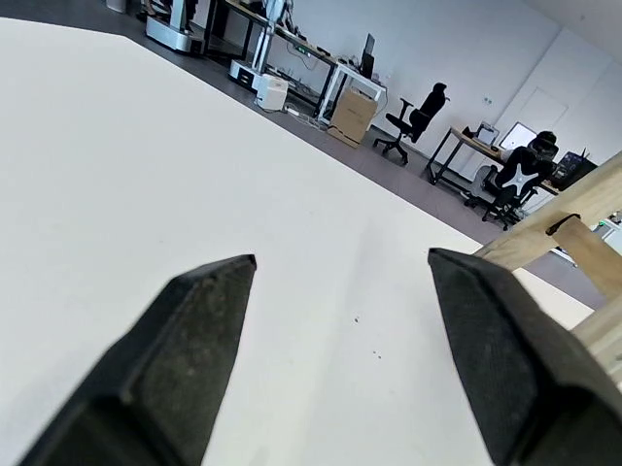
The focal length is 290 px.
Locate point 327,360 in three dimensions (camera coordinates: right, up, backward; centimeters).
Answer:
(0.0, -7.3, -19.0)

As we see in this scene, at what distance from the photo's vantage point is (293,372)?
172mm

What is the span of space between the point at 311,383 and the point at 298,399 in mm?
13

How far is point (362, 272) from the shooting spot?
29.2 cm

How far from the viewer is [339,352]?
0.653 ft

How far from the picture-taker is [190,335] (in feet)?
0.202

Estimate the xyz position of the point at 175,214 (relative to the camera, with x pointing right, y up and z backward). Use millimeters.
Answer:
(-121, 27, -234)

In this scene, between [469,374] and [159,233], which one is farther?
[159,233]

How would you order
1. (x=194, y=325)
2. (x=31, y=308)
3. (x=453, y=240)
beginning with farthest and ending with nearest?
(x=453, y=240) → (x=31, y=308) → (x=194, y=325)

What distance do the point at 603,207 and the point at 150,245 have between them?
37.0cm

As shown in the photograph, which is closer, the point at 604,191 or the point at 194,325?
the point at 194,325

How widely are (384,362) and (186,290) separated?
0.587ft

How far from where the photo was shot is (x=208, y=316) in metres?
0.069

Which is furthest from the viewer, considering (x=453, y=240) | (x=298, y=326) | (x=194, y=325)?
(x=453, y=240)

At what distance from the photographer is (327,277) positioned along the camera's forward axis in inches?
10.21

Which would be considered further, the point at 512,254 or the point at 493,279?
the point at 512,254

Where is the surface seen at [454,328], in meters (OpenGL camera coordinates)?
(0.034, -0.022, -0.079)

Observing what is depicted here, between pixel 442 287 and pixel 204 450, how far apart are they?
74 mm

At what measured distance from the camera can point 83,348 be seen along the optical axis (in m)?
0.133

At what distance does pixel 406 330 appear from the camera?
0.252m

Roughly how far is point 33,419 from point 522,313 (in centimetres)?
16.2

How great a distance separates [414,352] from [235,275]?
0.195 metres

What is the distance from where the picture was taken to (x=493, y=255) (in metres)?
0.282
